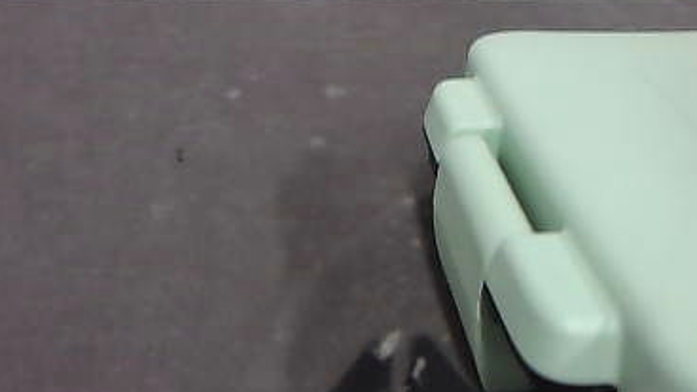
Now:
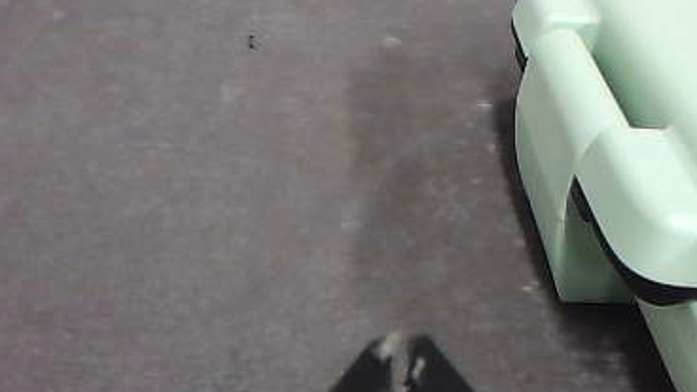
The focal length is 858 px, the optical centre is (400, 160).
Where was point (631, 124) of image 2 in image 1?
[533, 227]
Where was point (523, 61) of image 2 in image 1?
[435, 167]
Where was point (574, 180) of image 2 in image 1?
[484, 286]
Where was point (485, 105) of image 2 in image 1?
[409, 200]
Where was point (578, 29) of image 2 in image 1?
[483, 134]
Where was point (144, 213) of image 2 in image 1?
[79, 343]
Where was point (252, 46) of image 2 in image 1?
[181, 160]
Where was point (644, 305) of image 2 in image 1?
out of view
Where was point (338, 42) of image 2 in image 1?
[265, 149]
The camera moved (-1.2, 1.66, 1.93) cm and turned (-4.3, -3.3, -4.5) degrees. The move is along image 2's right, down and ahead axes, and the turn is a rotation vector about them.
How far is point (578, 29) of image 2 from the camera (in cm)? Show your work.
Match in image 1: (483, 134)
Lens distortion: small
Without the rotation = (483, 134) rotated by (4.3, 3.3, 4.5) degrees = (538, 78)
Disparity in y = 78 - 29 = 49 px
Pixels from centre = 78 - 160 = -82 px
Depth = (focal length * move down - pixels from centre * move ahead) / disparity = (858 * 1.66 - (-82) * 1.93) / 49 = (1424.28 - (-158.26)) / 49 = 1582.54 / 49 = 32.3 cm
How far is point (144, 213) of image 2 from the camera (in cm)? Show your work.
Match in image 1: (79, 343)
Lens distortion: small
Without the rotation = (79, 343) rotated by (4.3, 3.3, 4.5) degrees = (127, 251)
Disparity in y = 251 - 213 = 38 px
Pixels from centre = 251 - 160 = 91 px
Depth = (focal length * move down - pixels from centre * move ahead) / disparity = (858 * 1.66 - 91 * 1.93) / 38 = (1424.28 - 175.63) / 38 = 1248.65 / 38 = 32.9 cm
